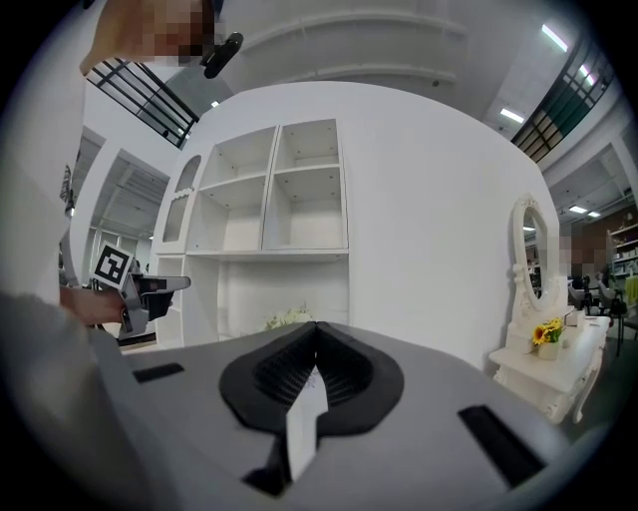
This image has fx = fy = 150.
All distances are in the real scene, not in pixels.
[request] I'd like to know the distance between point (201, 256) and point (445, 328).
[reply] Approximately 119.2 centimeters
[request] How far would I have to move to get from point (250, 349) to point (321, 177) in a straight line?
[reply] Approximately 59.9 centimeters
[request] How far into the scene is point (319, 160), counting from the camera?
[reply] Approximately 74.8 centimeters
